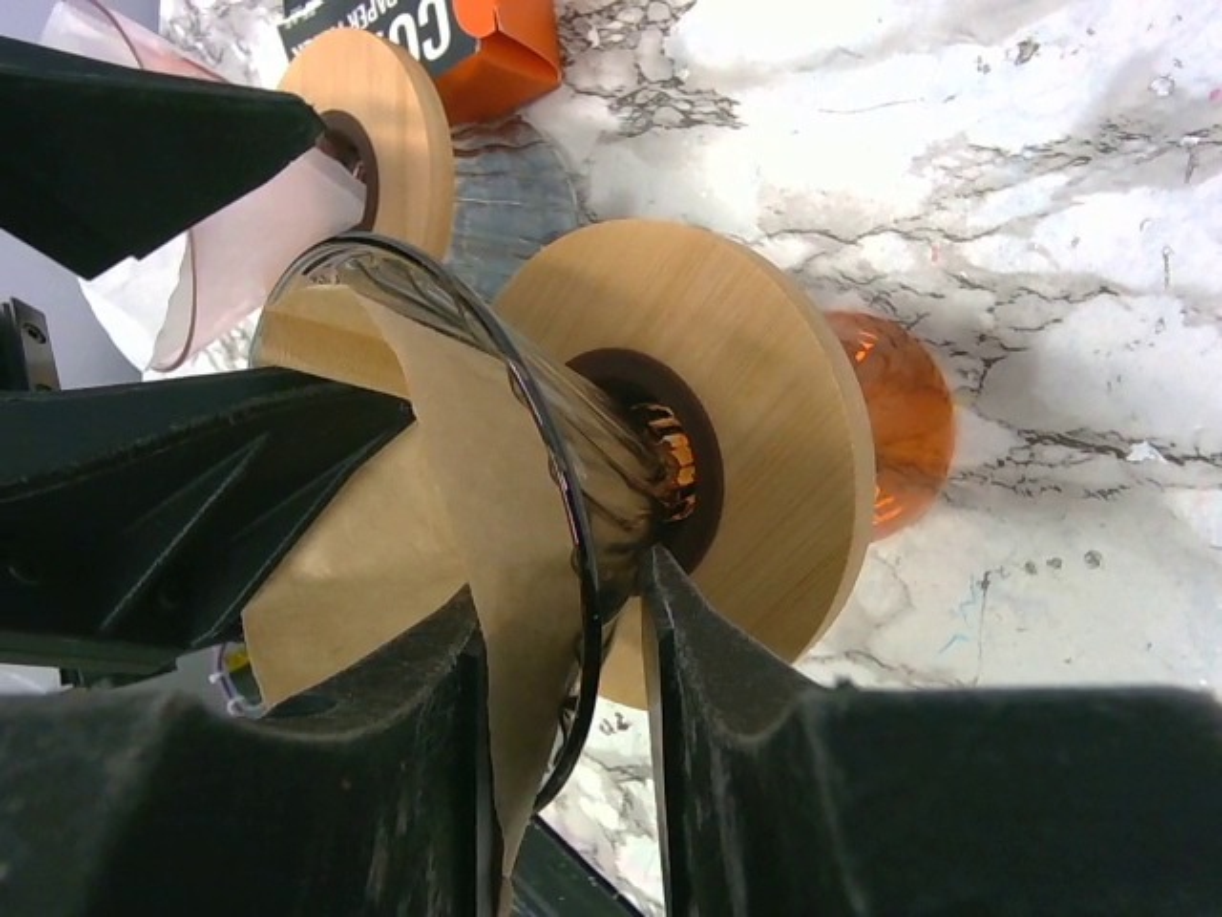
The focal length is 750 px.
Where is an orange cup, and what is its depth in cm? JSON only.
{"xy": [898, 413], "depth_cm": 27.2}
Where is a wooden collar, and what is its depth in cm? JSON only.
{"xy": [382, 115], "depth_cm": 27.3}
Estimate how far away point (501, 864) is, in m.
0.116
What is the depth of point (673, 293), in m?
0.167
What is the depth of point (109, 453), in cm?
12.0
